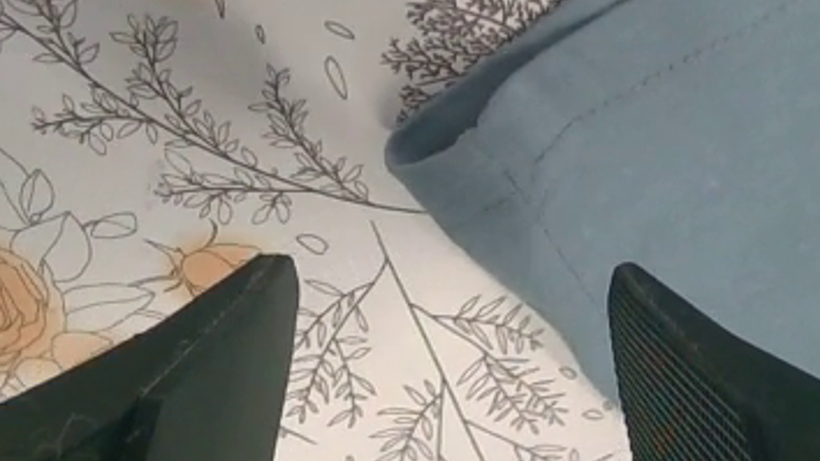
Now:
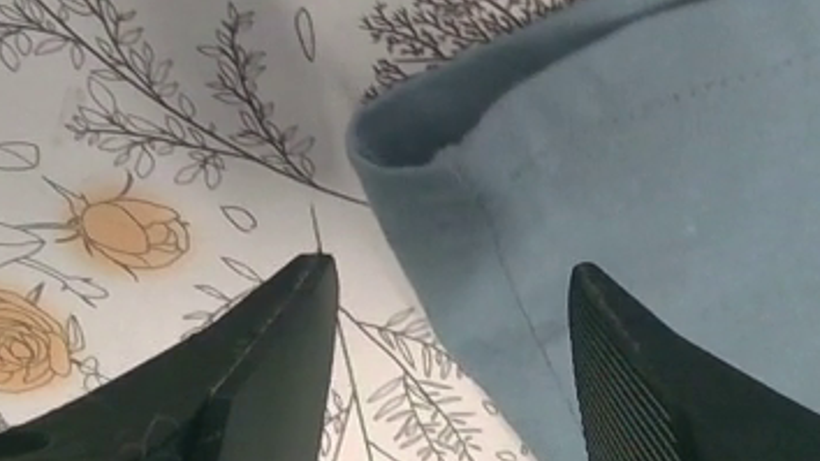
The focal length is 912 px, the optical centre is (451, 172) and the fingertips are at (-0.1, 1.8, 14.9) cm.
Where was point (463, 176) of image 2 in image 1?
[498, 167]
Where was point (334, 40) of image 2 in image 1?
[361, 78]
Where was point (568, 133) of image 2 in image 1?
[581, 115]
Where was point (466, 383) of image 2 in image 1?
[541, 353]
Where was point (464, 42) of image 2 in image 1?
[472, 58]
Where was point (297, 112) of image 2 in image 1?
[343, 144]
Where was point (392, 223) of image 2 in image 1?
[446, 221]
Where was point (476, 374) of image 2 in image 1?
[548, 343]
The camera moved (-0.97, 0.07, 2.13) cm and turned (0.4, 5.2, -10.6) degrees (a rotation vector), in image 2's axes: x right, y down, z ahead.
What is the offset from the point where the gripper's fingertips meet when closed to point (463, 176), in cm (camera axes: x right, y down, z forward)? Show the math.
Match in image 1: (498, 167)
Lens distortion: small
Corrected for the turn = (498, 167) rotated by (-0.4, -5.2, 10.6) degrees = (415, 174)
Shift in x = 415 − 463 = -48 px
Pixels from centre = 415 − 451 = -36 px
Depth = (focal length × move right − pixels from centre × move ahead) ÷ shift = (912 × (-0.97) − (-36) × 2.13) ÷ (-48) = (-884.64 − (-76.68)) ÷ (-48) = -807.96 ÷ (-48) = 16.8 cm
Right of the camera = (x − centre x) × depth ÷ focal length = (463 − 451) × 16.8 ÷ 912 = 0.2 cm
Down from the camera = (y − centre y) × depth ÷ focal length = (176 − 172) × 16.8 ÷ 912 = 0.1 cm
From the fingertips = (right, down, depth) − fingertips = (0.2, 0.1, 16.8) − (-0.1, 1.8, 14.9) = (0.3, -1.7, 1.9) cm
Would the fingertips close on that exact spot? no
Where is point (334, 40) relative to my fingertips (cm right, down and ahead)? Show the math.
Match in image 1: (361, 78)
Lens distortion: small
Corrected for the turn = (361, 78) rotated by (-0.4, -5.2, 10.6) degrees = (296, 60)
Shift in x = 296 − 334 = -38 px
Pixels from centre = 296 − 451 = -155 px
Depth = (focal length × move right − pixels from centre × move ahead) ÷ shift = (912 × (-0.97) − (-155) × 2.13) ÷ (-38) = (-884.64 − (-330.15)) ÷ (-38) = -554.49 ÷ (-38) = 14.6 cm
Right of the camera = (x − centre x) × depth ÷ focal length = (334 − 451) × 14.6 ÷ 912 = -1.9 cm
Down from the camera = (y − centre y) × depth ÷ focal length = (40 − 172) × 14.6 ÷ 912 = -2.1 cm
From the fingertips = (right, down, depth) − fingertips = (-1.9, -2.1, 14.6) − (-0.1, 1.8, 14.9) = (-1.8, -3.9, -0.3) cm
Would the fingertips close on that exact spot? no
